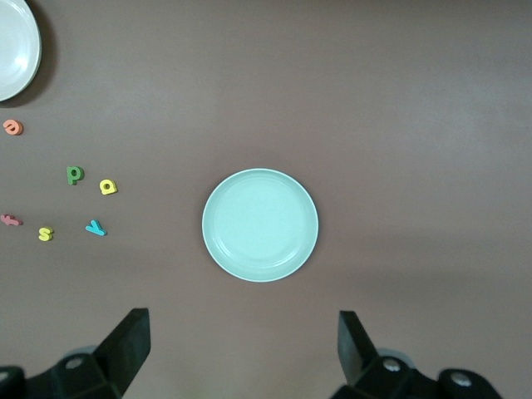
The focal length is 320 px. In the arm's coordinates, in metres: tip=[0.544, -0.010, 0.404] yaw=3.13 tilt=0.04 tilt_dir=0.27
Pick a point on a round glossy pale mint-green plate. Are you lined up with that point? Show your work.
Round glossy pale mint-green plate: at (259, 214)
Where the gripper would land: (268, 205)
Gap right in the picture ~ -0.015 m
Gap up in the picture ~ -0.014 m
Picture right, in the arm's axes = (cos(yaw), sin(yaw)) = (cos(3.13), sin(3.13)) = (-1.000, 0.012)
Picture up, in the arm's axes = (-sin(yaw), cos(yaw)) = (-0.012, -1.000)
Move = gap right * picture right + gap up * picture up = -0.015 * (-1.000, 0.012) + (-0.014) * (-0.012, -1.000) = (0.015, 0.014) m
New position = tip + move = (0.544, -0.010) + (0.015, 0.014) = (0.559, 0.004) m
Length of the move = sqrt(0.015**2 + 0.014**2) = 0.021 m
Lined up (within 0.02 m)? 0.021 >= 0.02, so no
